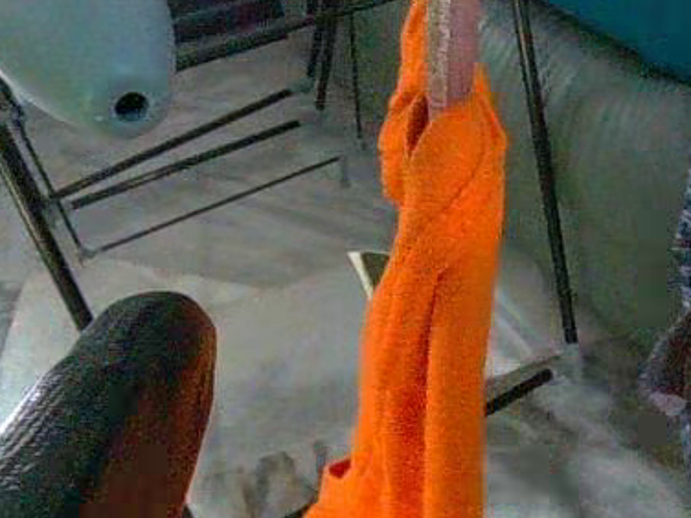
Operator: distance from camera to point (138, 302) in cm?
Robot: 9 cm
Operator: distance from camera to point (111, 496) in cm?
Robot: 7 cm
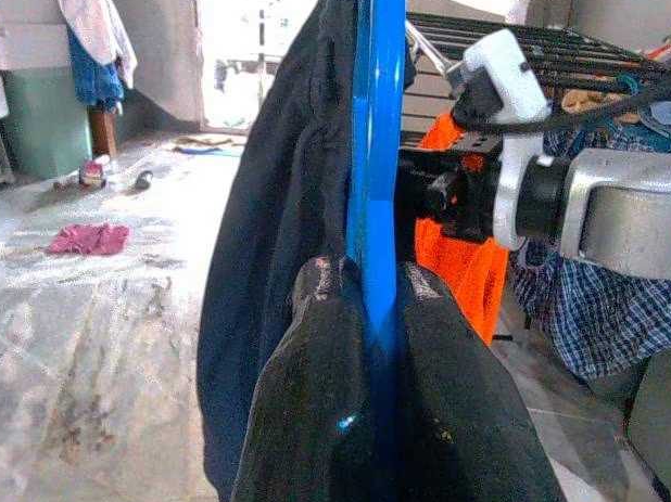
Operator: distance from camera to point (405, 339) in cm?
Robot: 7 cm
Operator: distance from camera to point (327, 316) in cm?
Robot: 7 cm
